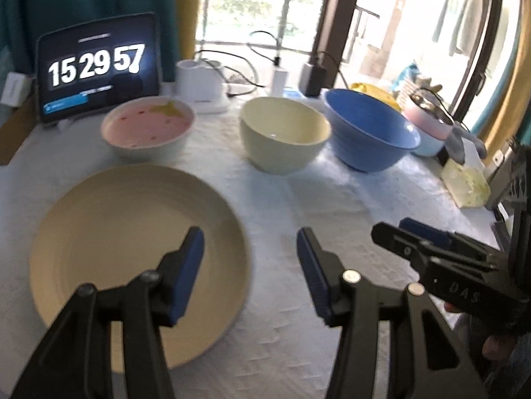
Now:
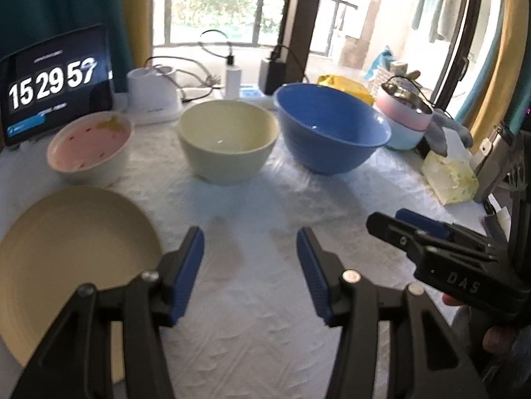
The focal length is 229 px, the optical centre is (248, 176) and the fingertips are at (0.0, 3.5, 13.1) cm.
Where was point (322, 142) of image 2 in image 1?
[366, 141]
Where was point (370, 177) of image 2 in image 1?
[398, 178]
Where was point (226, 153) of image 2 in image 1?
[290, 143]
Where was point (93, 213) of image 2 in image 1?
[155, 191]
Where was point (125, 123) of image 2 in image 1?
[183, 109]
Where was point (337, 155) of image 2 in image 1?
[376, 155]
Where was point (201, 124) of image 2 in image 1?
[260, 116]
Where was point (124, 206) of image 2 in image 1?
[192, 185]
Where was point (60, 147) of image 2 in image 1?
[113, 125]
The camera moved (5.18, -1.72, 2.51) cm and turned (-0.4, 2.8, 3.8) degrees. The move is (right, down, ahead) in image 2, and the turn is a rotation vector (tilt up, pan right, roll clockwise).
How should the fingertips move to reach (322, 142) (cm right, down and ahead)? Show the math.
Match in image 1: (366, 141)
Lens distortion: too large to triangulate
Depth by eye ≈ 23.4 cm
Right of the camera ≈ 8.0 cm
Down from the camera ≈ -3.6 cm
Offset = (right, down, depth) - fingertips = (8.0, -3.6, 23.4) - (0.0, 3.5, 13.1) = (8.0, -7.1, 10.3) cm
If I closed now, would that point be between the fingertips? no
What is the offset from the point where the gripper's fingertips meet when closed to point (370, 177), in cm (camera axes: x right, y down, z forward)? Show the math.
Match in image 1: (398, 178)
Lens distortion: too large to triangulate
Depth by eye ≈ 31.4 cm
Right of the camera ≈ 18.7 cm
Down from the camera ≈ 0.1 cm
Offset = (right, down, depth) - fingertips = (18.7, 0.1, 31.4) - (0.0, 3.5, 13.1) = (18.7, -3.4, 18.3) cm
If I closed now, would that point be between the fingertips? no
